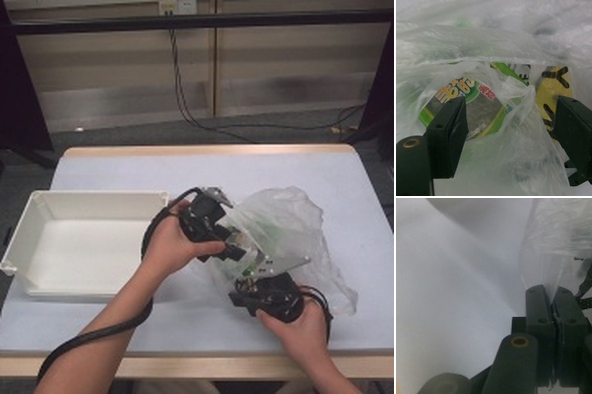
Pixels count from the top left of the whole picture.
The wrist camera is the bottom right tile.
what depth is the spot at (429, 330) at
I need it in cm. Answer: It's about 16 centimeters away.
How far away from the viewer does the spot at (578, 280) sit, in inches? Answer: Depth: 5 inches.
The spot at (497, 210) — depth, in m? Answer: Roughly 0.21 meters.
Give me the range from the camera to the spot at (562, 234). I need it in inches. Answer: I'd estimate 5 inches.
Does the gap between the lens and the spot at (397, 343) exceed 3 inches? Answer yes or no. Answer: Yes.
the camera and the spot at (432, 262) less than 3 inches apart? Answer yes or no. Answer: No.
